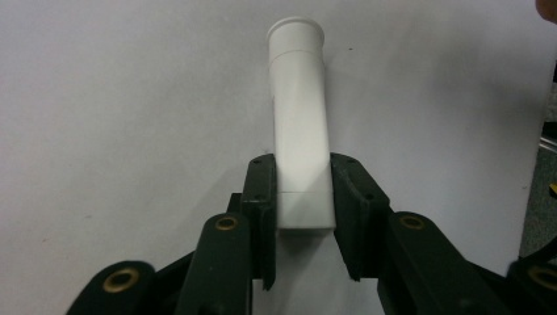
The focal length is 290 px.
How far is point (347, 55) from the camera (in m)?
0.152
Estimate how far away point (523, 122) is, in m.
0.141
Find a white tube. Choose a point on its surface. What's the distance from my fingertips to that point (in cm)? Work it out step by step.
Where the fingertips would meet: at (302, 176), depth ≈ 11.4 cm
White tube: at (294, 36), depth ≈ 10.8 cm
Ahead = object depth - fingertip depth = 10.8 - 11.4 = -0.6 cm
Right of the fingertips ≈ -0.3 cm
Down from the fingertips ≈ -5.3 cm
Straight-line distance = √(ahead² + right² + down²) = √((-0.6)² + (-0.3)² + (-5.3)²) = 5.3 cm
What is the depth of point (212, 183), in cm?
11.6
